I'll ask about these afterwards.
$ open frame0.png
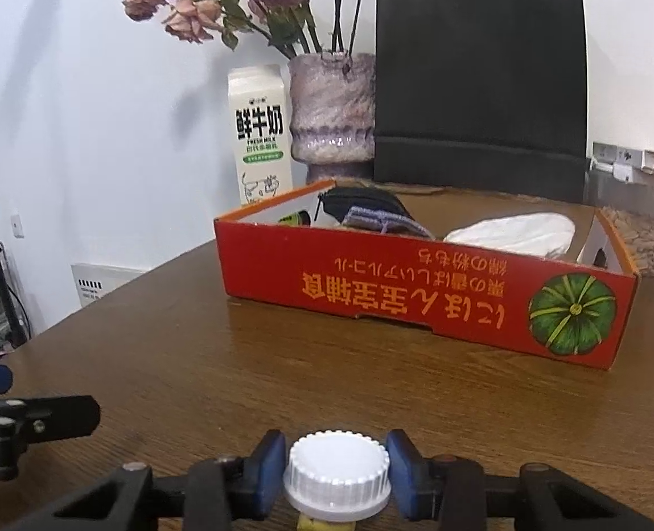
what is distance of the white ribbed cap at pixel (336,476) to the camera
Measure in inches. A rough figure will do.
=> 4 inches
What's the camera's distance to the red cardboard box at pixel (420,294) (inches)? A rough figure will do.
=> 11 inches
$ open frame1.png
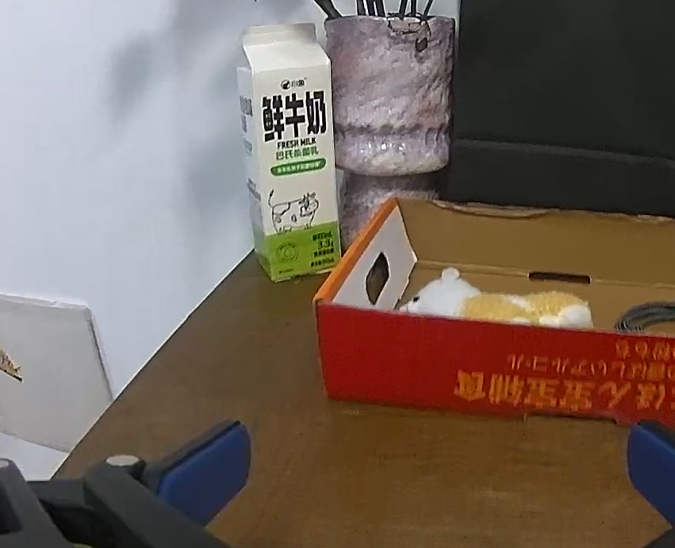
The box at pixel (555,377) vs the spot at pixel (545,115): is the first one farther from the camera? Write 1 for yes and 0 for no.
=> 0
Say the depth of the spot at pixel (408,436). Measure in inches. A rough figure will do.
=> 14 inches
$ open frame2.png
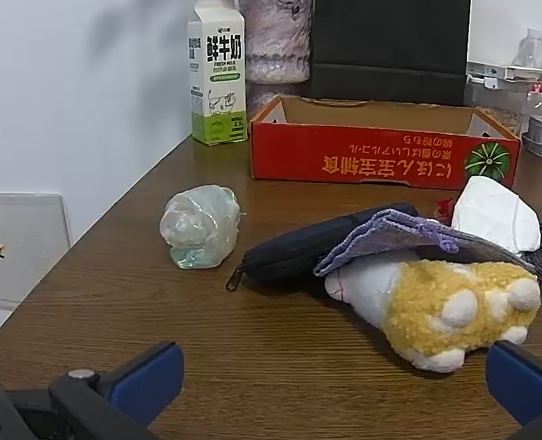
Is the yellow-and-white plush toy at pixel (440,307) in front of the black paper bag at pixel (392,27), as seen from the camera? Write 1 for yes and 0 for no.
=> 1
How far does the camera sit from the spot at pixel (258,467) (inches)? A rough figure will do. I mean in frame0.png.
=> 4 inches
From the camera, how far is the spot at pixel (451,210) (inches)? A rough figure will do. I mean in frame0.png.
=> 19 inches
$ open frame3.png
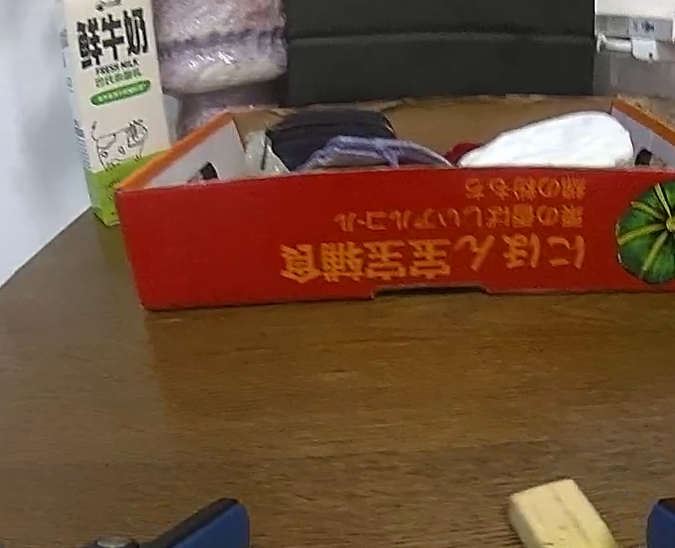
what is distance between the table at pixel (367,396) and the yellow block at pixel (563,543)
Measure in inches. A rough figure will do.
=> 4 inches
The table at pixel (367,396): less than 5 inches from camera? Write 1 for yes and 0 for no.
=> 0
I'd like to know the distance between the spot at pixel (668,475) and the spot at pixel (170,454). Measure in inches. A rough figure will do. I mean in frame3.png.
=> 7 inches
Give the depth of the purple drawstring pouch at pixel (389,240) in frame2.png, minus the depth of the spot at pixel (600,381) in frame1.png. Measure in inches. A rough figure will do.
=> -2 inches
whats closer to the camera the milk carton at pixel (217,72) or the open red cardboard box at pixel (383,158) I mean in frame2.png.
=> the open red cardboard box
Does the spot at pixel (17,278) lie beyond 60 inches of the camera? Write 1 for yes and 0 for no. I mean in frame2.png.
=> 0
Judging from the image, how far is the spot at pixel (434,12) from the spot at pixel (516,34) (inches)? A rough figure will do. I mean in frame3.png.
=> 3 inches
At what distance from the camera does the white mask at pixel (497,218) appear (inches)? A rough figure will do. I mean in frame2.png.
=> 15 inches
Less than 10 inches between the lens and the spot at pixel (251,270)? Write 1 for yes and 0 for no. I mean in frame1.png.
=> 0
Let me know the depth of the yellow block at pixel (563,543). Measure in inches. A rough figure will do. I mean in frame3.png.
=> 6 inches
